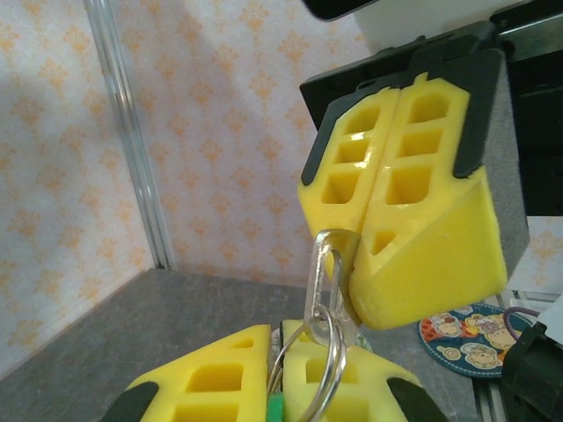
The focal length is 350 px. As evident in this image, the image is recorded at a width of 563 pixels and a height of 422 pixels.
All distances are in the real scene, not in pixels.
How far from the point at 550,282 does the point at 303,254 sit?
1.508ft

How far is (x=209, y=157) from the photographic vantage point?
77.4cm

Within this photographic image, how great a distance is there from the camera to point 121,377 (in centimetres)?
54.3

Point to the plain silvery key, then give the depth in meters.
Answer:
(327,272), 0.076 meters

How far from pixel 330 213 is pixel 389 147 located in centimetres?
2.3

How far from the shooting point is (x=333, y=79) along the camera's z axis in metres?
0.132

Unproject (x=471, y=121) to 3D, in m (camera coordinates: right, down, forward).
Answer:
(0.044, -0.021, 0.079)

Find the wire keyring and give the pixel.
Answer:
(331,351)

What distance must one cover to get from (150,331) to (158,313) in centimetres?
5.2

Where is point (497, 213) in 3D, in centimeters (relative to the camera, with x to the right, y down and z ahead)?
(4.8, 0.0, 7.5)

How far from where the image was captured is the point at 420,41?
4.53 inches

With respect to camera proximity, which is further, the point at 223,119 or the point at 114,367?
the point at 223,119

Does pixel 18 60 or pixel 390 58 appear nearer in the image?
pixel 390 58

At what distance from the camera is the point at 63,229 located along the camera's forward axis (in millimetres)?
682

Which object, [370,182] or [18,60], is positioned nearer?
[370,182]

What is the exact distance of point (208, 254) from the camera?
0.884m

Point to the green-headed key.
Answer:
(279, 410)

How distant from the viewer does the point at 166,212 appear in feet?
2.885

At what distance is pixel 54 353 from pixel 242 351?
700 mm

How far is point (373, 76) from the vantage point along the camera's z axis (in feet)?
0.404
